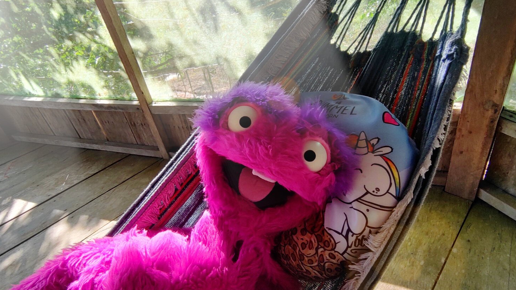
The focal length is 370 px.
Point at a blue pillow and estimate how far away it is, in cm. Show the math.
Location: (370, 170)
Edge pixels: (354, 261), (368, 97)
Size in pixels = √((368 − 354)² + (261 − 97)²) = 165 px
Physical size ≈ 32.2 cm
Depth = focal length × physical size / size in pixels = 370 × 32.2 / 165 = 72.2 cm
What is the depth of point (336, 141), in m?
0.70
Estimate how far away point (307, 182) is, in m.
0.67
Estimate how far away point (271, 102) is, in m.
0.69
